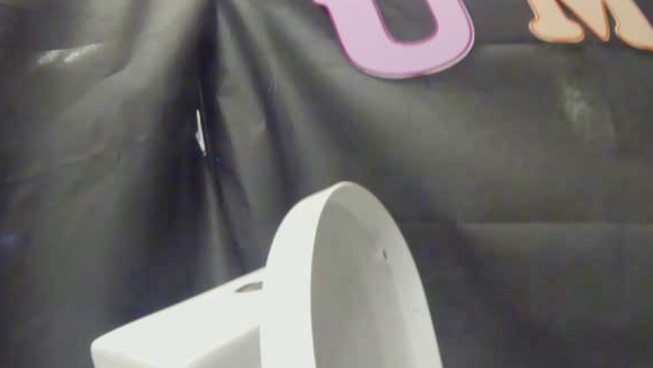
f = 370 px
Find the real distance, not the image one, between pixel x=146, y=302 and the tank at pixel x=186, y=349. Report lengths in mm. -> They're about 366 millimeters apart.
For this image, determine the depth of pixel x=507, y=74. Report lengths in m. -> 0.631 meters from the camera.
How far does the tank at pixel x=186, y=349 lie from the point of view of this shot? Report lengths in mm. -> Close to 175 millimeters.
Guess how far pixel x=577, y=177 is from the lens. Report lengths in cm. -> Somewhere near 57.1 centimeters.
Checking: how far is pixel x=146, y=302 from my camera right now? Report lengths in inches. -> The camera is 18.7 inches from pixel x=146, y=302.
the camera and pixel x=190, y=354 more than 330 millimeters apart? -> No.
